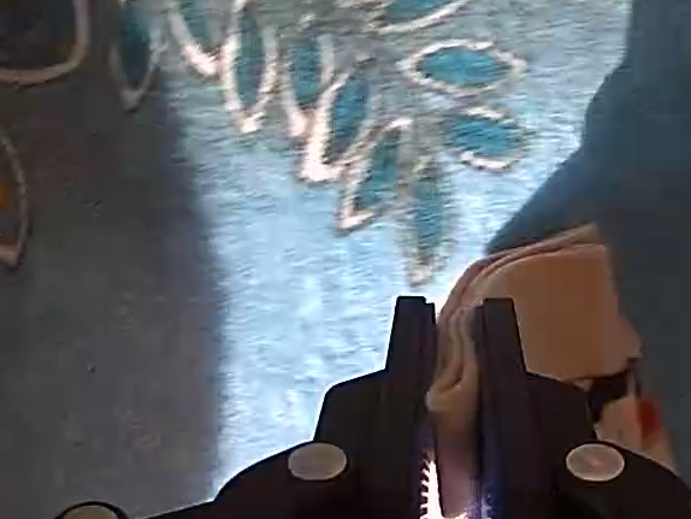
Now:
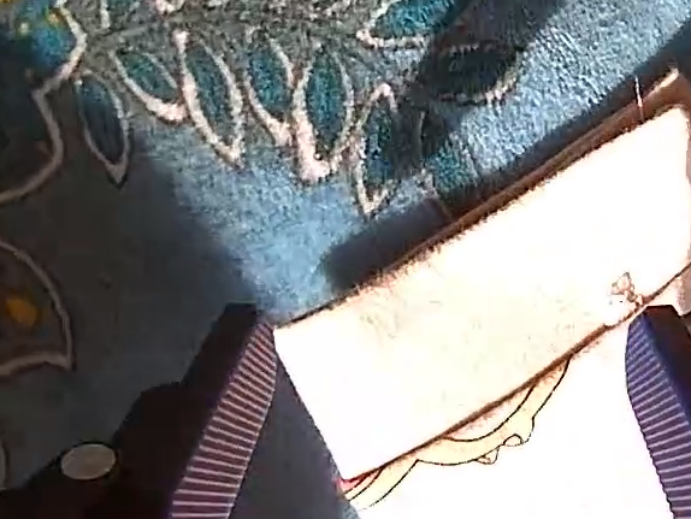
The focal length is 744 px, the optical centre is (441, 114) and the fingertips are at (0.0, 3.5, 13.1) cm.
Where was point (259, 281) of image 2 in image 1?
[223, 251]
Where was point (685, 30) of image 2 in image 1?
[672, 170]
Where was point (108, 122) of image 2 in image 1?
[139, 47]
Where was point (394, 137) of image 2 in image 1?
[394, 169]
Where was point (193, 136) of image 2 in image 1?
[215, 95]
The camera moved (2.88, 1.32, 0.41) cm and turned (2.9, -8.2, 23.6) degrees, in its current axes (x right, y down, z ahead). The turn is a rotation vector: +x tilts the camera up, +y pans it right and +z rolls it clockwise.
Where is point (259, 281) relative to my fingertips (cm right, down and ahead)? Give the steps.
Same point in image 1: (223, 251)
Lens distortion: small
Without the rotation = (223, 251) rotated by (-2.9, 8.2, -23.6) degrees = (409, 339)
Parallax in x = 409 - 259 = 150 px
Pixels from centre = 409 - 441 = -32 px
Depth = (focal length * move right - pixels from centre * move ahead) / parallax = (744 * 2.88 - (-32) * 0.41) / 150 = (2142.72 - (-13.12)) / 150 = 2155.84 / 150 = 14.4 cm
Right of the camera = (x - centre x) * depth / focal length = (259 - 441) * 14.4 / 744 = -3.5 cm
Down from the camera = (y - centre y) * depth / focal length = (281 - 114) * 14.4 / 744 = 3.2 cm
From the fingertips = (right, down, depth) - fingertips = (-3.5, 3.2, 14.4) - (0.0, 3.5, 13.1) = (-3.5, -0.3, 1.3) cm
Would the fingertips close on that exact spot? maybe
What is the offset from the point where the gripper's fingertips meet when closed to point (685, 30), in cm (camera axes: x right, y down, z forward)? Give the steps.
Same point in image 1: (672, 170)
Lens distortion: small
Without the rotation = (672, 170) rotated by (-2.9, 8.2, -23.6) degrees = (804, 86)
Parallax in x = 804 - 685 = 119 px
Pixels from centre = 804 - 441 = 363 px
Depth = (focal length * move right - pixels from centre * move ahead) / parallax = (744 * 2.88 - 363 * 0.41) / 119 = (2142.72 - 148.83) / 119 = 1993.89 / 119 = 16.8 cm
Right of the camera: about 5.7 cm
Down from the camera: about -2.0 cm
From the fingertips = (right, down, depth) - fingertips = (5.7, -2.0, 16.8) - (0.0, 3.5, 13.1) = (5.7, -5.5, 3.7) cm
Would the fingertips close on that exact spot? no
